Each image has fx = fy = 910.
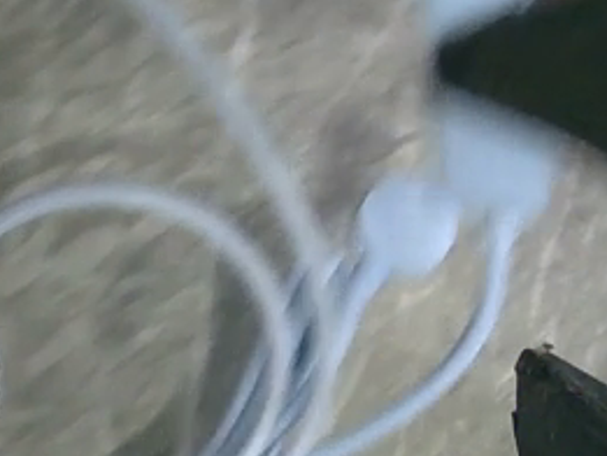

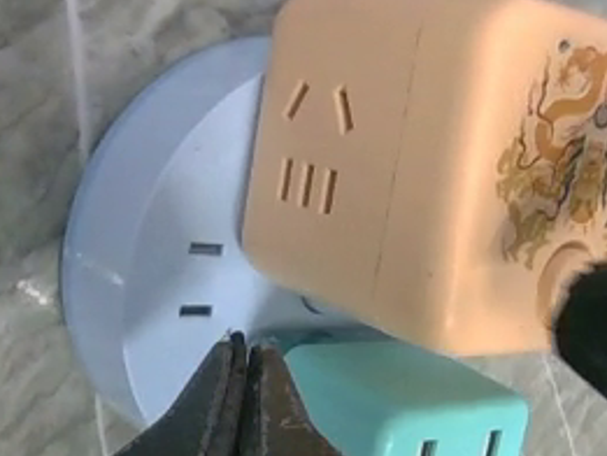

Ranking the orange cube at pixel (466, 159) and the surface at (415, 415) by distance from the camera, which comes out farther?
The surface at (415, 415).
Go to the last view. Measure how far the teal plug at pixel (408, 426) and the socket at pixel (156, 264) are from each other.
Close to 2 inches.
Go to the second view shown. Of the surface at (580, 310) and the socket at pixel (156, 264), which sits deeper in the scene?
The farther one is the socket at pixel (156, 264).
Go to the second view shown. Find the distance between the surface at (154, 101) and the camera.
Depth: 7 inches.
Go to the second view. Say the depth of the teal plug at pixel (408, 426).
Roughly 6 inches.
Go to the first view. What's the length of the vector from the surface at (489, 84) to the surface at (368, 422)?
Roughly 9 inches.
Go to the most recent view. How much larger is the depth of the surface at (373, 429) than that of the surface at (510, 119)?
1 inch, approximately.
